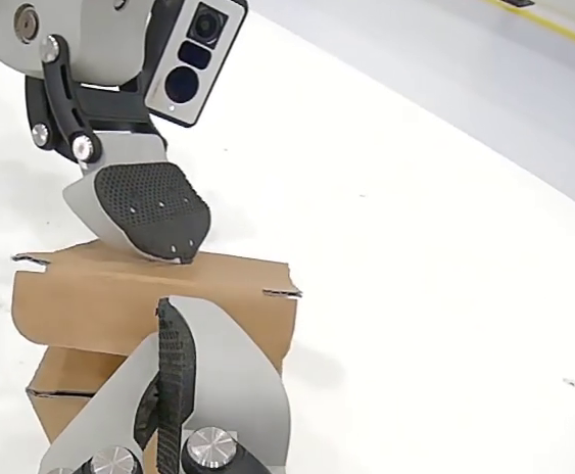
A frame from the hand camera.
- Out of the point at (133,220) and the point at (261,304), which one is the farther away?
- The point at (133,220)
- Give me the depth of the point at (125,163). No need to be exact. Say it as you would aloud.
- One hundred seventy-five millimetres
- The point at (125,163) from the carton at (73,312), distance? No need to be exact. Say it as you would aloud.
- Sixty-three millimetres
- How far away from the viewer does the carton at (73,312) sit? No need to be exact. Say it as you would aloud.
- One hundred thirty-four millimetres
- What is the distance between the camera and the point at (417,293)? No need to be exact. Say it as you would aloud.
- Three hundred sixteen millimetres
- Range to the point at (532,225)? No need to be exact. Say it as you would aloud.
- Three hundred eighty millimetres
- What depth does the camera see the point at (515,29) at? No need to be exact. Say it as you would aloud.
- Two thousand five hundred one millimetres
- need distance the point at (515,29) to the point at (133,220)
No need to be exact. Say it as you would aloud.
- Two thousand six hundred ninety-three millimetres
